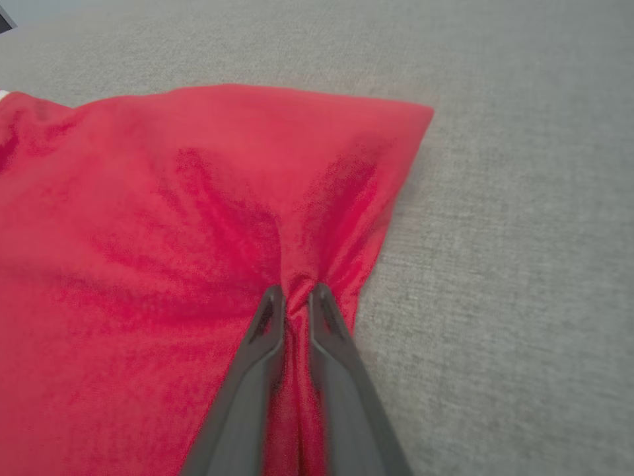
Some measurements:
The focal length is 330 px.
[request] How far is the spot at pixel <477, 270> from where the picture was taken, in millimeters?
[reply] 107 mm
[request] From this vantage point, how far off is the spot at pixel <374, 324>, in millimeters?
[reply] 102 mm
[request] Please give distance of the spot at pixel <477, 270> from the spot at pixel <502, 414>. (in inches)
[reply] 1.6 in
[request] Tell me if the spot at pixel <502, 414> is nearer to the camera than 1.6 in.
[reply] No
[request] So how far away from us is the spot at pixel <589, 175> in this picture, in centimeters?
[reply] 11.8 cm
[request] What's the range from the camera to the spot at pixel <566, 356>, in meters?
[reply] 0.091 m
